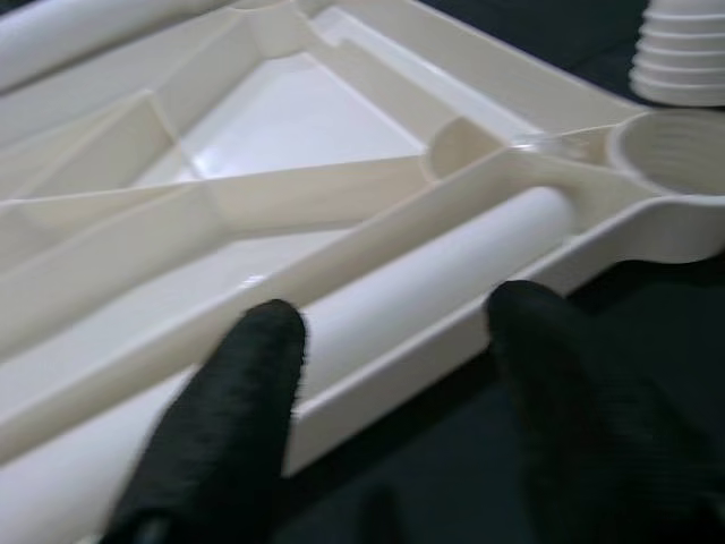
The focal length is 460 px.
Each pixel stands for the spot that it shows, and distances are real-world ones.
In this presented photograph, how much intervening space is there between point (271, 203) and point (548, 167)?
119 millimetres

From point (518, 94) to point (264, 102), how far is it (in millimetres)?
149

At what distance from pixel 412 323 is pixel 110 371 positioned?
9.5cm

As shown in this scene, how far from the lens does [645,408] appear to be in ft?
0.203

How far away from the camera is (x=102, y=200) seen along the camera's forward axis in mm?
215

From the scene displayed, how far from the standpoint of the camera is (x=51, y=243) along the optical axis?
0.683 feet

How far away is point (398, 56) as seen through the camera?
0.950 ft

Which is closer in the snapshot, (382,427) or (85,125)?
(382,427)

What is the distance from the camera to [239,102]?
0.287 metres

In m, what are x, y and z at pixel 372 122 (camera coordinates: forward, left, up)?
(0.257, -0.003, 0.083)

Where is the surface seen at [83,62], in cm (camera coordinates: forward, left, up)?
(30.2, 18.6, 13.7)

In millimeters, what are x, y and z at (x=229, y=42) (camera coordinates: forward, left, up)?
(304, 90, 151)

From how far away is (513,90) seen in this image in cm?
23.5

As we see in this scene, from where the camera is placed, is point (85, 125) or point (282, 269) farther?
point (85, 125)

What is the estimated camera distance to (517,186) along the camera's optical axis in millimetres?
180

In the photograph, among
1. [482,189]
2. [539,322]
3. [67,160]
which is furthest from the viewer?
[67,160]

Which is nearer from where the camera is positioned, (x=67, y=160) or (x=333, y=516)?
(x=333, y=516)

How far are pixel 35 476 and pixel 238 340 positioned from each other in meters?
0.094

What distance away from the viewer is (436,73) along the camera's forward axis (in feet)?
0.884

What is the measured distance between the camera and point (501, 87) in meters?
0.240

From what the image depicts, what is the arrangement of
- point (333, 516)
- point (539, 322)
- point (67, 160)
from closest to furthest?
point (539, 322) < point (333, 516) < point (67, 160)

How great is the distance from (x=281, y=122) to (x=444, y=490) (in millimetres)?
211
